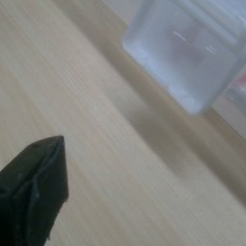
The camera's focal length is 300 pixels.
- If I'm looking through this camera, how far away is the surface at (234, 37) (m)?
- About 0.132 m.
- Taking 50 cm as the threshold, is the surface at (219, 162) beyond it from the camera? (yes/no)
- No.
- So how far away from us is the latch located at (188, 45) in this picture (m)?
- About 0.159 m.
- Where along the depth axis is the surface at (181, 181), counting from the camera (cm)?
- About 19.7 cm.
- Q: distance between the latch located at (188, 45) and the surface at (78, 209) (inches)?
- About 4.9 in.
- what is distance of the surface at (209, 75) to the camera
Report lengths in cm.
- About 15.2 cm.
